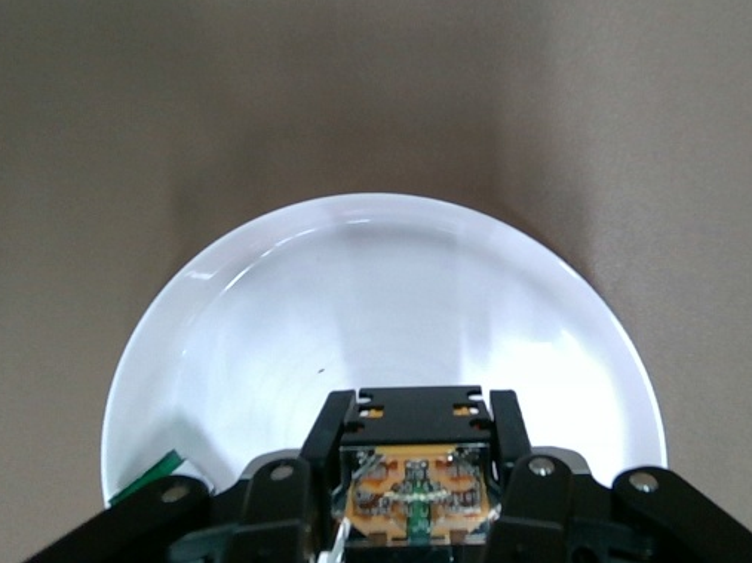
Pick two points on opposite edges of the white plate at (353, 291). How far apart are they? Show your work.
Real size ≈ 16.3 cm
Edge pixels: (125, 350), (625, 333)
Apparent size = √((625 - 125)² + (350 - 333)²) = 500 px
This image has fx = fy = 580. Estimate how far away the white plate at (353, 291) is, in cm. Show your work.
Distance from the camera = focal length · real size / apparent size = 580 · 16.3 / 500 = 18.9 cm
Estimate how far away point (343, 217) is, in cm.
18.7
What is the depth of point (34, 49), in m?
0.199
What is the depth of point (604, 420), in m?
0.193
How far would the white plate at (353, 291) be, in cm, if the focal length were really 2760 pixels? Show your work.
Distance from the camera = focal length · real size / apparent size = 2760 · 16.3 / 500 = 90.0 cm
